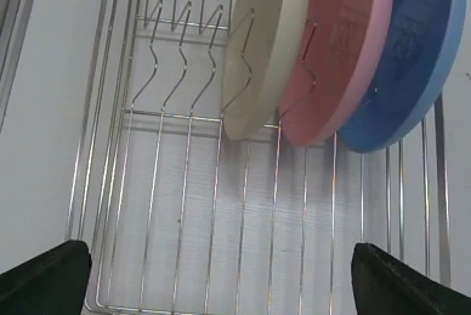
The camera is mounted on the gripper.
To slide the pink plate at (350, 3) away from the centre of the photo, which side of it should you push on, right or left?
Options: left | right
left

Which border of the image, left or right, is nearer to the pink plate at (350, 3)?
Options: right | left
right

